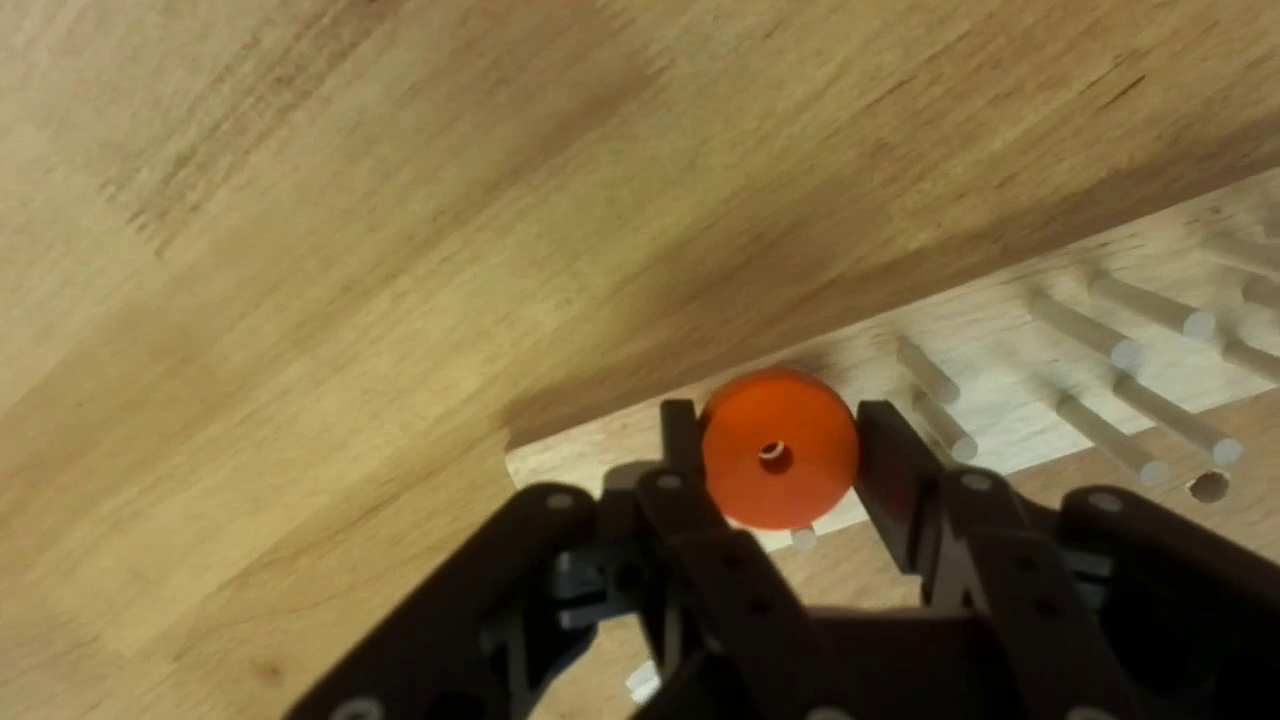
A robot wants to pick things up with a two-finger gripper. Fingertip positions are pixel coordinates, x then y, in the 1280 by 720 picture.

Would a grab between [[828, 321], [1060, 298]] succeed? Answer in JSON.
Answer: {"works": false, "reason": "misses"}

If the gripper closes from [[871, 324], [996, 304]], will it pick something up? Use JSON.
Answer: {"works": false, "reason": "misses"}

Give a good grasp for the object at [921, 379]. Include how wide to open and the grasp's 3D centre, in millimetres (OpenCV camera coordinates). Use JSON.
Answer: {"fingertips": [[875, 400], [995, 385]], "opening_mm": 30, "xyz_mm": [74, 7, 185]}

